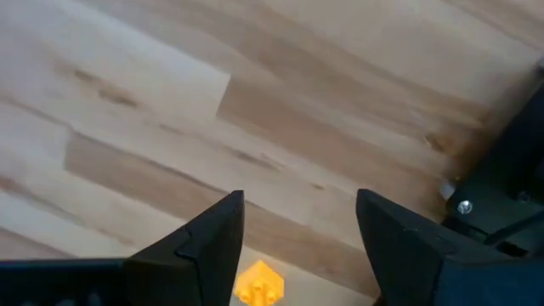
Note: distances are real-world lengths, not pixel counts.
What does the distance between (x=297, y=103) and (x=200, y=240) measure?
14.9 cm

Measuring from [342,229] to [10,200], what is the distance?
11.74 inches

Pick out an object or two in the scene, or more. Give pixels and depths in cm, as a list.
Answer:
- small yellow-orange block [258, 285]: 24.0 cm

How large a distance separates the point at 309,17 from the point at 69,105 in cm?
19.2

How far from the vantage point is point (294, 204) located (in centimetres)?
23.0

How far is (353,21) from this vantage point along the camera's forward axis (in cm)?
17.8

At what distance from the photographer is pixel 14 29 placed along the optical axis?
19.2cm

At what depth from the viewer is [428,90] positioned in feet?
0.625

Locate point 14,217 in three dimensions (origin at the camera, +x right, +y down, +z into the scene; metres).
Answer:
(-0.244, 0.059, 0.254)

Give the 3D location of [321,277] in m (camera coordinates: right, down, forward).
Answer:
(0.042, 0.116, 0.257)

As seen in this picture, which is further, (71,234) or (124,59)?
(71,234)

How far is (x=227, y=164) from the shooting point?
8.68 inches

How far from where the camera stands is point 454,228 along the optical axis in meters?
0.212

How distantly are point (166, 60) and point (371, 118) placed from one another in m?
0.153

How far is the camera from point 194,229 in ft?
0.235

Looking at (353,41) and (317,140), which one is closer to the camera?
(353,41)

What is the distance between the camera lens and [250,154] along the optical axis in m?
0.216

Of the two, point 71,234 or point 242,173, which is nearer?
point 242,173
